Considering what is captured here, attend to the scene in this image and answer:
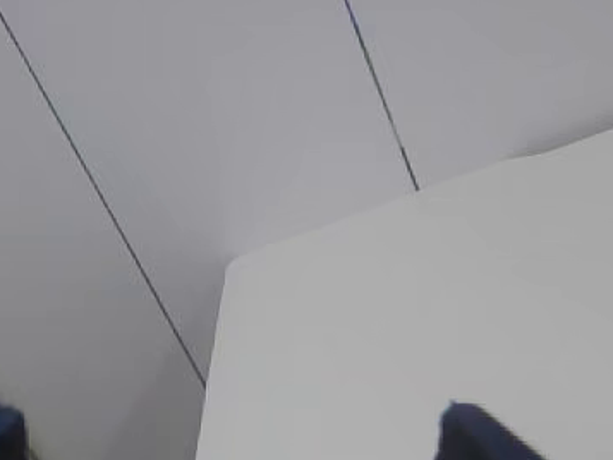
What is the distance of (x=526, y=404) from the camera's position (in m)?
0.717

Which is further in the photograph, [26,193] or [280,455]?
[26,193]

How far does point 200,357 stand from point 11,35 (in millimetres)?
537

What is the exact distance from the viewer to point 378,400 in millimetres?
788

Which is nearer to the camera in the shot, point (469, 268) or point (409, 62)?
point (469, 268)

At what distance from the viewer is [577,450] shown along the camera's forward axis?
2.146 feet

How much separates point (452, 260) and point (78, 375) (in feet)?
2.063

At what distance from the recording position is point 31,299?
1.205 metres

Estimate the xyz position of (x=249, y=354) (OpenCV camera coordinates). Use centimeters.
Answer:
(-6.3, 14.0, 94.4)

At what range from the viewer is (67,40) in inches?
40.59

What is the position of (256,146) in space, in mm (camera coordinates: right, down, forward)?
(-65, -109, 1104)

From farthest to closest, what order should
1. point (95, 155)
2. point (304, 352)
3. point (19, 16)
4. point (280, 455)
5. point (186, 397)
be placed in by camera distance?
point (186, 397)
point (95, 155)
point (19, 16)
point (304, 352)
point (280, 455)

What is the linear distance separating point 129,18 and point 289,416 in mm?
524

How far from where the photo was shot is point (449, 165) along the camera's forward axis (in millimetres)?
1128

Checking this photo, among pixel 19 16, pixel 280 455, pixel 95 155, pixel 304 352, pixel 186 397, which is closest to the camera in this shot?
pixel 280 455

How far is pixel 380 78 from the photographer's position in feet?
3.505

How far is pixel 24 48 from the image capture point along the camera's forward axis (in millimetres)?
1036

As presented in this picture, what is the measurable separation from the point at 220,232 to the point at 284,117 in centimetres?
18.8

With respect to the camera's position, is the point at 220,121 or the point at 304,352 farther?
the point at 220,121

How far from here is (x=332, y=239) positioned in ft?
3.668

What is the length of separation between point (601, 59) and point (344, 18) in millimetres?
312

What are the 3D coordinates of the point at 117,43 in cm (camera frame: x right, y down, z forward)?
(-23.4, -23.2, 103.5)

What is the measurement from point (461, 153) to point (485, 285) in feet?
0.920
